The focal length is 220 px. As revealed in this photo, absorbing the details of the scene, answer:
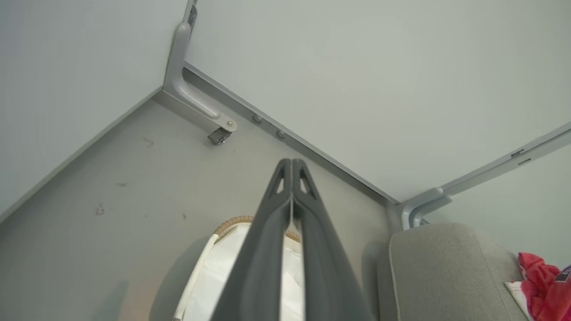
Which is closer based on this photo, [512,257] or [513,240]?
[512,257]

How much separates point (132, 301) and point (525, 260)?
81.0cm

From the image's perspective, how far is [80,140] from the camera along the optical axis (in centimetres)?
34.9

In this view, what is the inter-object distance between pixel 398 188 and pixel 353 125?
13.49 inches

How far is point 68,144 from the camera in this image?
32.7cm

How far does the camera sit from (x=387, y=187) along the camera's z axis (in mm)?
827

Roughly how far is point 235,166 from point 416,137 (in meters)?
0.548

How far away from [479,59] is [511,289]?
495 mm

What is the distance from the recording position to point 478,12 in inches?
16.67

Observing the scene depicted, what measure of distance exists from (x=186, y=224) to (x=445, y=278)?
0.586 metres

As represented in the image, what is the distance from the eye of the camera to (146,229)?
42.9 centimetres

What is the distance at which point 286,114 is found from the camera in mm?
687

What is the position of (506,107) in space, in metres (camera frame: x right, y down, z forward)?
(0.577, -0.119, 0.543)

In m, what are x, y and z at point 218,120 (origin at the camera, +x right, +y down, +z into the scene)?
(-0.183, -0.089, 0.589)

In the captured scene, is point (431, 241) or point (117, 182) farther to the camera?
point (431, 241)

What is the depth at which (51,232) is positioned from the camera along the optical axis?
0.345 metres

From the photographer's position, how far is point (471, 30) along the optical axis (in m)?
0.448

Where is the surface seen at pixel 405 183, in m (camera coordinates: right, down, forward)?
(0.440, 0.115, 0.794)

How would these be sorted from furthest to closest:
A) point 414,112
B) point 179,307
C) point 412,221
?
point 412,221
point 414,112
point 179,307

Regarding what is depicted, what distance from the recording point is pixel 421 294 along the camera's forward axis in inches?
19.06

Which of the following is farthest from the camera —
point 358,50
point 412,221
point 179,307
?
point 412,221

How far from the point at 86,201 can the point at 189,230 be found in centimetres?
20.1

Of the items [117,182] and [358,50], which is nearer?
[117,182]
